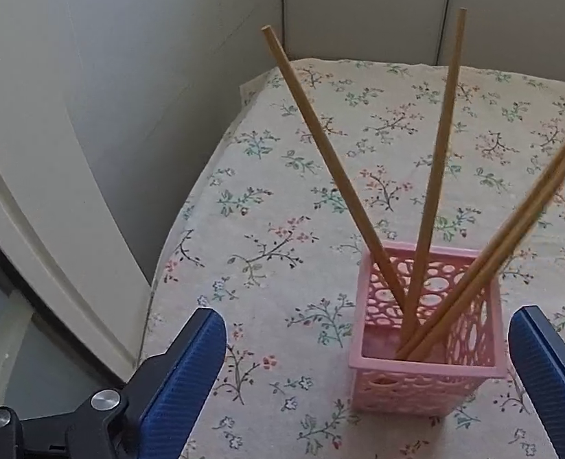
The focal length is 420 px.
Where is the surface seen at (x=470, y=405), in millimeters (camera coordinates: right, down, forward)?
(127, 129, 261)

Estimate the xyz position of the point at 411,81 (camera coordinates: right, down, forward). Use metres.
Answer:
(0.166, -0.196, 0.516)

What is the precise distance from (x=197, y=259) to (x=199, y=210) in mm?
53

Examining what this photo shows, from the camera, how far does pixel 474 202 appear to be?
1.266ft

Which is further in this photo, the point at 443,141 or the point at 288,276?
the point at 288,276

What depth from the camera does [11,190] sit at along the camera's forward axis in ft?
0.550

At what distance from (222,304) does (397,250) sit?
15.6 centimetres

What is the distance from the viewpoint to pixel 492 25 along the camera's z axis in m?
0.837

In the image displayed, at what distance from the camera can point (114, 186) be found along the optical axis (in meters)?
0.464

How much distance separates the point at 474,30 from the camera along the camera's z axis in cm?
86.4

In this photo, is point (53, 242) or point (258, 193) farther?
point (258, 193)

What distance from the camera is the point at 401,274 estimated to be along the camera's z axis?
247 millimetres

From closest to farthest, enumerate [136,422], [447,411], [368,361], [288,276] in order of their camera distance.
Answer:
[136,422] → [368,361] → [447,411] → [288,276]

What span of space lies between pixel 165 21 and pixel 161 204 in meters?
0.248

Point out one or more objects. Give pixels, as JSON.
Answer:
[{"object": "pink perforated basket", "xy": [435, 362]}]

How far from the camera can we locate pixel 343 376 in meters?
0.287

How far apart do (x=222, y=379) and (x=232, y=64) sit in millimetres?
616

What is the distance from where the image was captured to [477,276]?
212mm
